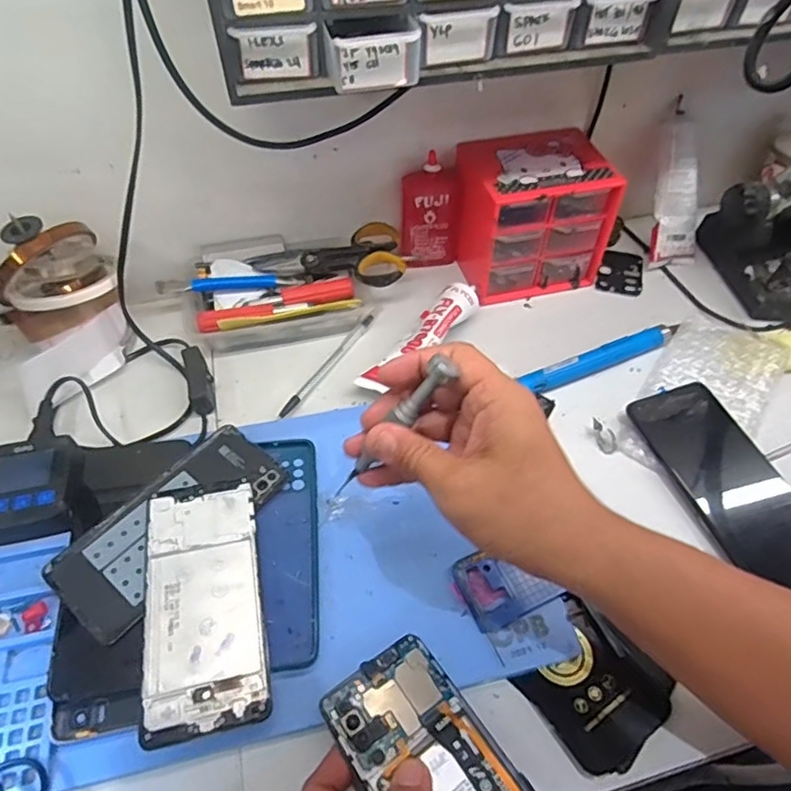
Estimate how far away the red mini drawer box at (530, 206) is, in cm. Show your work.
Opposite edges: (540, 131), (540, 295)
Actual size across the view ≈ 16.0 cm
Size in the image = 295 - 131 = 164 px
Focal length ≈ 580 px
Distance = focal length × actual size / size in the image = 580 × 16.0 / 164 = 56.6 cm
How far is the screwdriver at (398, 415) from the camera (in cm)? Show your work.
Opposite edges: (455, 367), (336, 495)
Actual size across the view ≈ 10.1 cm
Size in the image = √((455 - 336)² + (495 - 367)²) = 175 px
Distance = focal length × actual size / size in the image = 580 × 10.1 / 175 = 33.5 cm
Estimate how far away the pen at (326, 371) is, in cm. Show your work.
Opposite edges: (374, 313), (279, 419)
Actual size across the view ≈ 12.5 cm
Size in the image = √((374 - 279)² + (419 - 313)²) = 142 px
Distance = focal length × actual size / size in the image = 580 × 12.5 / 142 = 51.1 cm
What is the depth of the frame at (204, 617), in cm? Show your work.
Opposite edges: (189, 497), (205, 735)
Actual size across the view ≈ 15.0 cm
Size in the image = √((205 - 189)² + (735 - 497)²) = 239 px
Distance = focal length × actual size / size in the image = 580 × 15.0 / 239 = 36.4 cm
